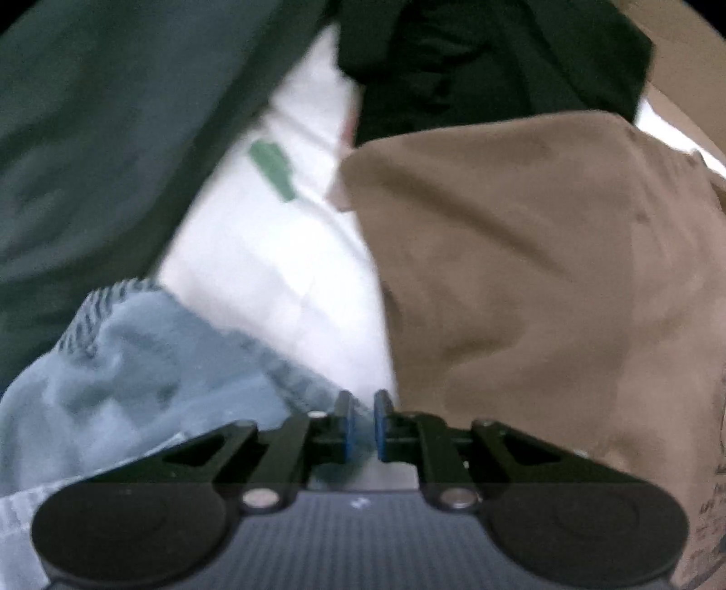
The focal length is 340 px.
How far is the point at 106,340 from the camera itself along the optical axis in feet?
0.33

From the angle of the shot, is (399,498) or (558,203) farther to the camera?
(558,203)

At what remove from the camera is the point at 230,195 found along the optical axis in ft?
0.63

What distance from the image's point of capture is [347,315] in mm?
173

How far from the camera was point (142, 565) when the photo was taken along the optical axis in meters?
0.03

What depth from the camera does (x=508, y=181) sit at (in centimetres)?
15.5

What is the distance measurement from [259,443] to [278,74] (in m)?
0.21

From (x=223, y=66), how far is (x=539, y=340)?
225mm

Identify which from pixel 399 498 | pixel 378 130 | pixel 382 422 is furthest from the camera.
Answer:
pixel 378 130

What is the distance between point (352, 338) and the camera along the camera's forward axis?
0.17 metres

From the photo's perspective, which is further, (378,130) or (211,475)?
(378,130)

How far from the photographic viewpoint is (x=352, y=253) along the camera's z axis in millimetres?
179

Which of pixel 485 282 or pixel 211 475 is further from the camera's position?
pixel 485 282

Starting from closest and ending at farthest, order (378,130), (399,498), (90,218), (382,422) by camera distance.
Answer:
1. (399,498)
2. (382,422)
3. (90,218)
4. (378,130)

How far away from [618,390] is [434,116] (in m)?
0.18

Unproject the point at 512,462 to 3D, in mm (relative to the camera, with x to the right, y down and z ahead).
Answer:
(35, 35, 69)

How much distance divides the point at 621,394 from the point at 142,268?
28.9 cm

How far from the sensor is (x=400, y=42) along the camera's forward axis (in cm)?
15.2

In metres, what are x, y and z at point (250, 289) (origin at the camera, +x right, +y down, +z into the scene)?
(-0.063, -0.015, 0.182)

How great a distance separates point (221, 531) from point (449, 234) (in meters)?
0.16

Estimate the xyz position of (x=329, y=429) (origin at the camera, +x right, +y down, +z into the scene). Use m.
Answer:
(-0.010, 0.034, 0.098)

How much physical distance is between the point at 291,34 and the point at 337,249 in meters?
0.15

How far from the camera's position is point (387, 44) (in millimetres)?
147
